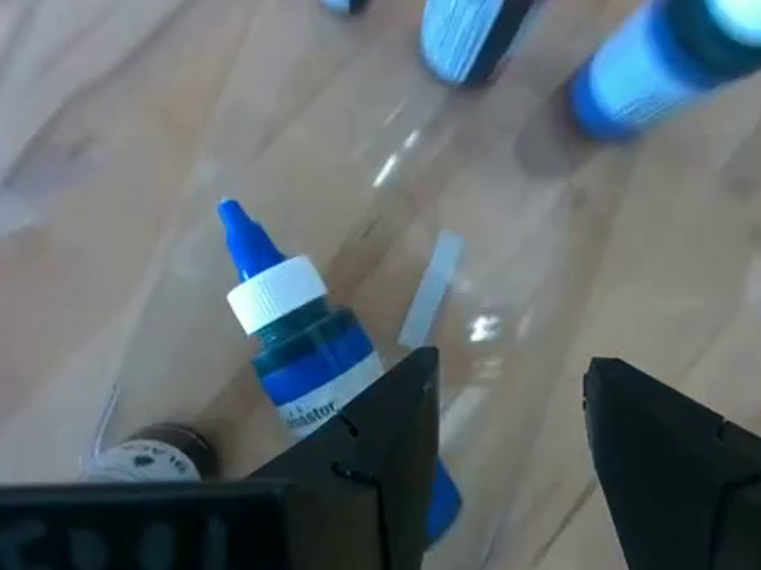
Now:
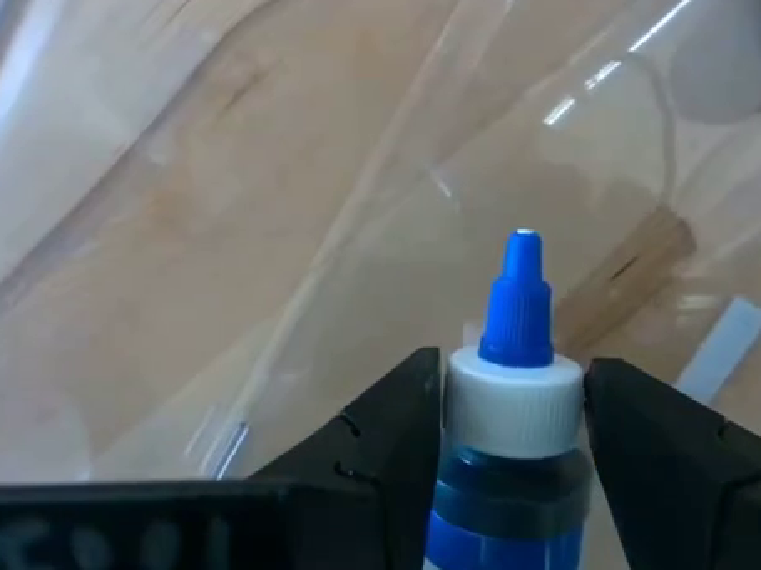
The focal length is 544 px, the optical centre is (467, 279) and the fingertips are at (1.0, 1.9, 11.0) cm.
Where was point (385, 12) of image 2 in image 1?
[179, 88]
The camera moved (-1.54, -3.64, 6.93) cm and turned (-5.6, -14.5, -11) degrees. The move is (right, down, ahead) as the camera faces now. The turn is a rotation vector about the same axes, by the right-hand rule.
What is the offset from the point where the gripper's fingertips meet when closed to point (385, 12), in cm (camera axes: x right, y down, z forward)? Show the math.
Same point in image 1: (179, 88)
Lens distortion: small, but there's too little parallax to triangulate reliably
Depth ~ 12.0 cm
Right of the camera = (x - centre x) * depth / focal length = (385 - 467) * 12.0 / 544 = -1.8 cm
Down from the camera = (y - centre y) * depth / focal length = (12 - 279) * 12.0 / 544 = -5.9 cm
From the fingertips = (right, down, depth) - fingertips = (-1.8, -5.9, 12.0) - (1.0, 1.9, 11.0) = (-2.8, -7.8, 1.0) cm
Between the fingers? no
